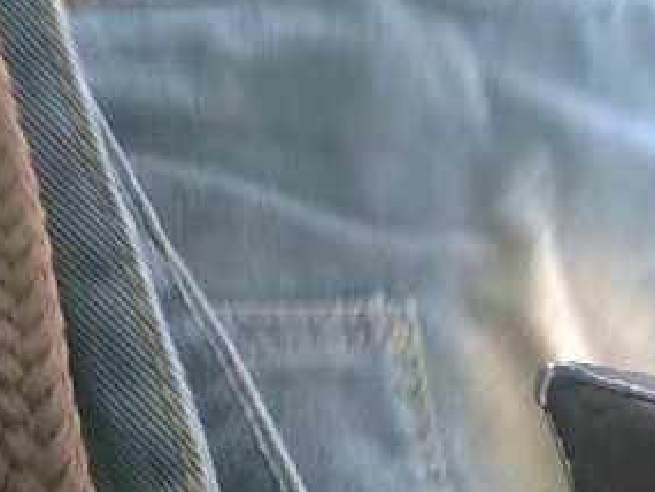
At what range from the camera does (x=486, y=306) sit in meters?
0.212

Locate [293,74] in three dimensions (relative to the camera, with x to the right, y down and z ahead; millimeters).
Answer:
(-8, -38, 205)

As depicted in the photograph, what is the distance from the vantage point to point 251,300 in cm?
18.0

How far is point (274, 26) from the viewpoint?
0.207 metres

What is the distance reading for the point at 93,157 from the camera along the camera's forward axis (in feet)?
0.436

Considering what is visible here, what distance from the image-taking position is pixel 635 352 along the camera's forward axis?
0.778 feet

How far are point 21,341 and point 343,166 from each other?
0.108 metres

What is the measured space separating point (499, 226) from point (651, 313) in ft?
0.174

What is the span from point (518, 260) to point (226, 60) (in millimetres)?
85

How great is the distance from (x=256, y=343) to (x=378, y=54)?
8.2 centimetres

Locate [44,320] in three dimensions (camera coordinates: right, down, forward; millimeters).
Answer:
(-36, 9, 110)

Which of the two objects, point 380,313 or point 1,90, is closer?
point 1,90

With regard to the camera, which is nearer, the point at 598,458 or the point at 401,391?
the point at 598,458

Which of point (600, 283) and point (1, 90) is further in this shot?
point (600, 283)

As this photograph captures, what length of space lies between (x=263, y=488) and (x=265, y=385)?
27mm

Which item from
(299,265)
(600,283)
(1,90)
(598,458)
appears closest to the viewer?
(598,458)

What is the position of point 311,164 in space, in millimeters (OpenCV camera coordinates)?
(-4, -18, 199)

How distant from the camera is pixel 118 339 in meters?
0.127

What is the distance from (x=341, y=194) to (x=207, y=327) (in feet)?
0.176

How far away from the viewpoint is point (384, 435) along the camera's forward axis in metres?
0.183

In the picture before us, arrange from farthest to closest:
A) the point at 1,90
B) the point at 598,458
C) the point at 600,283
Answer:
the point at 600,283 → the point at 1,90 → the point at 598,458

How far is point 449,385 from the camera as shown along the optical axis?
19.8 cm

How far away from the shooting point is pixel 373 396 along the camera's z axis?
0.609 feet
